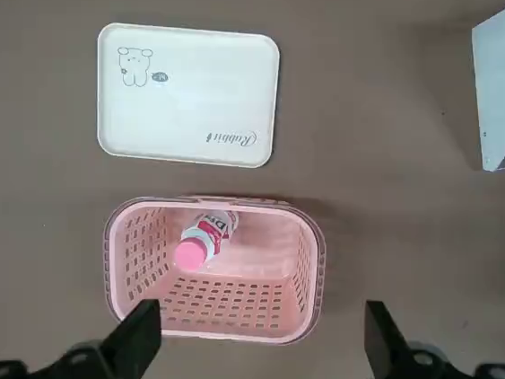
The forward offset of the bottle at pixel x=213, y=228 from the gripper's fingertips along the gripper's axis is 32.9 centimeters.
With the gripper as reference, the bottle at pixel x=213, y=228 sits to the left.
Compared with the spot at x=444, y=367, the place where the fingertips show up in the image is higher.
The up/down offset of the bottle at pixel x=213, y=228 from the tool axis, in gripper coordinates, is 4.2 centimeters down.
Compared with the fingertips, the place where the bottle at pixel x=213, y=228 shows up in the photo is higher.
